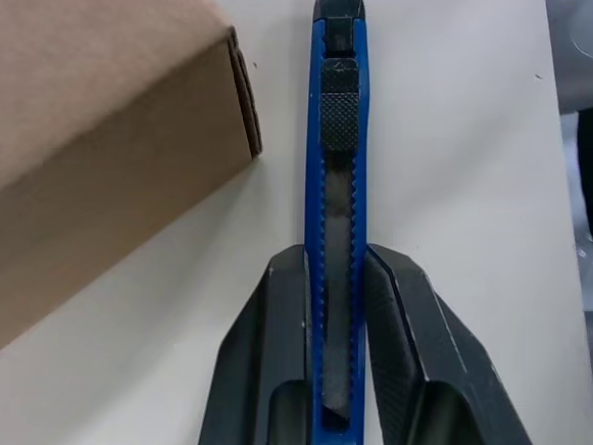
Tell me the distance between the camera and pixel [35, 142]. In inches, please. Roughly is fine. Tell me briefly. Pixel [35, 142] sits about 2 inches away.
What is the distance between pixel [270, 316] and pixel [360, 80], measured point to point, in inches? Roughly is fine. Tell me briefly. It comes to 3 inches.
Of the two, pixel [360, 80] and pixel [132, 19], which one is farther back? Tell me briefly. Looks like pixel [360, 80].
In this picture, how far from the camera is pixel [467, 265], in inches? Roughly is fine. Tell me briefly. It's 4 inches away.
Is pixel [270, 316] farther from the camera than pixel [500, 153], or is it the other way around? Tell me briefly. It would be pixel [500, 153].
